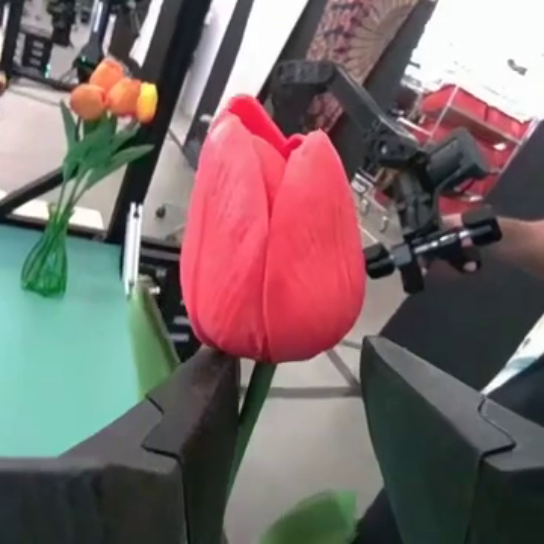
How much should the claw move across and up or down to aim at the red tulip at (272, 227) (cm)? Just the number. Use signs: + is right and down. (-0.8, -3.2)
